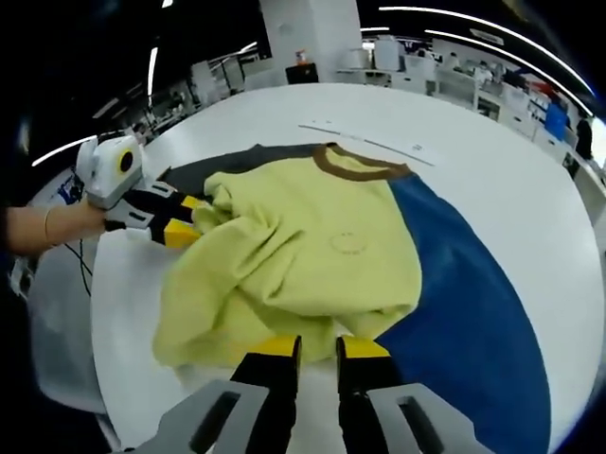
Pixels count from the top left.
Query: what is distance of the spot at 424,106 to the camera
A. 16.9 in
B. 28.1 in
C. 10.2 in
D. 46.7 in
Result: A.
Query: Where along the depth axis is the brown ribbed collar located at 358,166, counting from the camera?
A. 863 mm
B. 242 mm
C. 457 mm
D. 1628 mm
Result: B.
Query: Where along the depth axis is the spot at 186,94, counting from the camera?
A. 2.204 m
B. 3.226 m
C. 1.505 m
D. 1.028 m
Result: B.
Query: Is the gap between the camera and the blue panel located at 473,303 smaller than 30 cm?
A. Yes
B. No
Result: A.
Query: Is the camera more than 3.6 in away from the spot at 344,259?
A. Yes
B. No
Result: A.
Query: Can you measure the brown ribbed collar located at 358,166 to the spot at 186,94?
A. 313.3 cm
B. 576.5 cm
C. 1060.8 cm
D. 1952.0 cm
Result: B.
